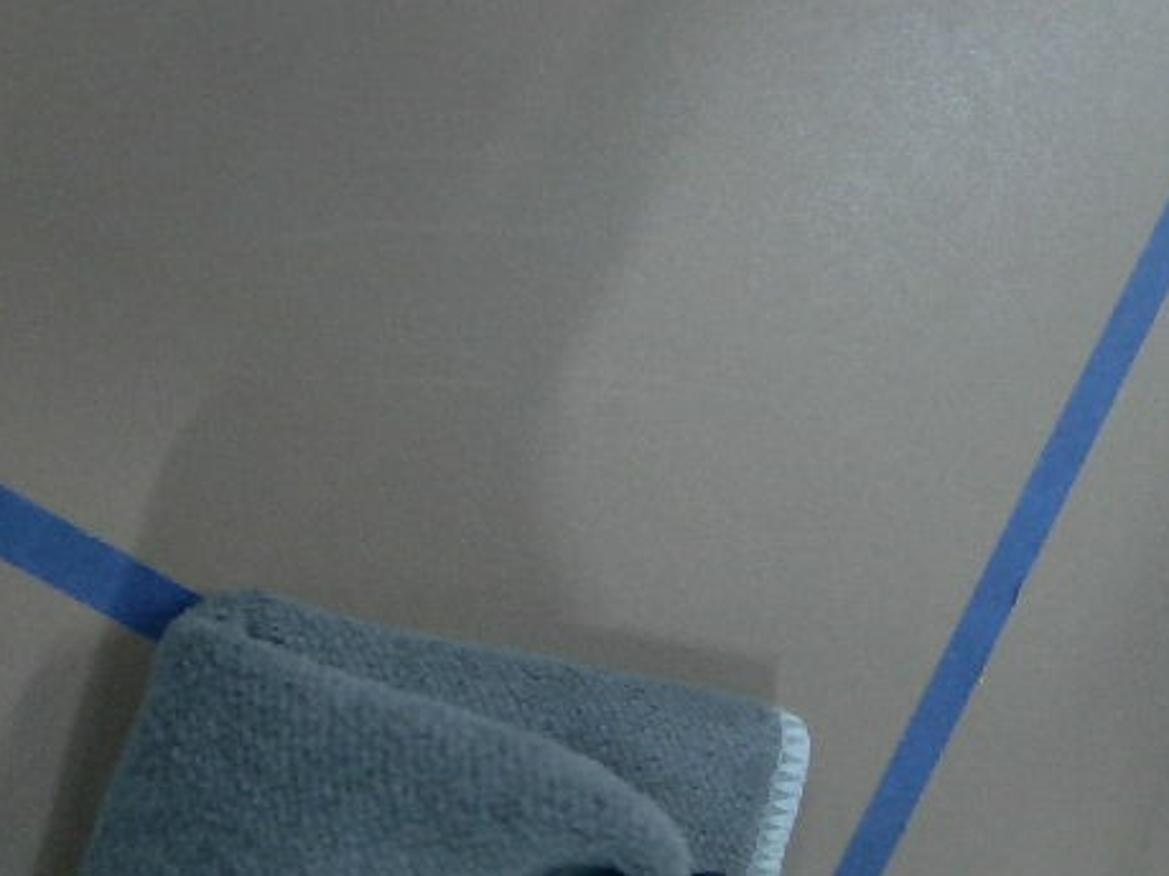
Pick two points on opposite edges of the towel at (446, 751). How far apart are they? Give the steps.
Actual span: about 12.1 cm
Opposite edges: (123, 751), (806, 751)
Span in the image = 806 - 123 = 683 px
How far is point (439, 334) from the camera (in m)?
0.22
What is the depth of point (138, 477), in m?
0.20
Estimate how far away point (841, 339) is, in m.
0.24
